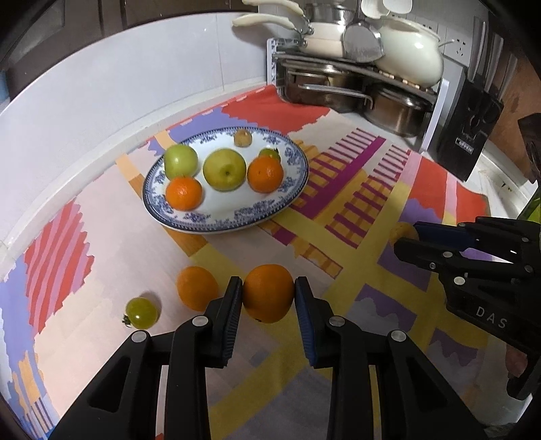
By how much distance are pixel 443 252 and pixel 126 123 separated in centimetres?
46.3

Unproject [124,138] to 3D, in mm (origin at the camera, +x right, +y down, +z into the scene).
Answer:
(-261, -165, 284)

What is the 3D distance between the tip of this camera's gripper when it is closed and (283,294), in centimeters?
2.6

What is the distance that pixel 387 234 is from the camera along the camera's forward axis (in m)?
0.199

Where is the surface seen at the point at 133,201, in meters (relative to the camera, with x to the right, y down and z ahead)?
(-0.185, -0.039, 0.241)

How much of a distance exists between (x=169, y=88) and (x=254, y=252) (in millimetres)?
358

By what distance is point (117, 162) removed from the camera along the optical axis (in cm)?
28.8

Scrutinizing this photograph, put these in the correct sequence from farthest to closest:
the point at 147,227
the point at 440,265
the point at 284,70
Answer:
1. the point at 284,70
2. the point at 147,227
3. the point at 440,265

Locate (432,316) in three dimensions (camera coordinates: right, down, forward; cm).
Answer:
(15.3, 8.0, 13.5)

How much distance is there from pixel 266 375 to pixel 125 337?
130 mm

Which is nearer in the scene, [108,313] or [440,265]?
[440,265]

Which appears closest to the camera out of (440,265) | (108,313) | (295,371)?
(440,265)

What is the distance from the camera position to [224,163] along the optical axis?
8.30 inches

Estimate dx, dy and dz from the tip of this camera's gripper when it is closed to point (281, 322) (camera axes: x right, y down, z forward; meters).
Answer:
(0.011, 0.037, 0.021)

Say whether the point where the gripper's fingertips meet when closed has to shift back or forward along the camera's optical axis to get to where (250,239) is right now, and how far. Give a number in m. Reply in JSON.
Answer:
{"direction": "forward", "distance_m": 0.070}

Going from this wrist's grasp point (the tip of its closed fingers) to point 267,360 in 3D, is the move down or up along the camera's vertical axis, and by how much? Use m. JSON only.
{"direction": "down", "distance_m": 0.063}

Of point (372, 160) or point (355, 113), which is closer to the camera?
point (372, 160)

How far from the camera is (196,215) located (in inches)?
8.22

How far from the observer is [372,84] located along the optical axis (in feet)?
1.098

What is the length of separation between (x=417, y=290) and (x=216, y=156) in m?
0.249

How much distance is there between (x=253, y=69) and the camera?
40.0 cm

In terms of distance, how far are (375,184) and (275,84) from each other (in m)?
0.381

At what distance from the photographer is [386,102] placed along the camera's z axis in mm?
319

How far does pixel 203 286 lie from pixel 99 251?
167mm

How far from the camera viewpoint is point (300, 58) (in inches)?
12.87

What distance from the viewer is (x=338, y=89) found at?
334mm

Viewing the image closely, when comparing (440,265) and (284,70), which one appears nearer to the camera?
(440,265)
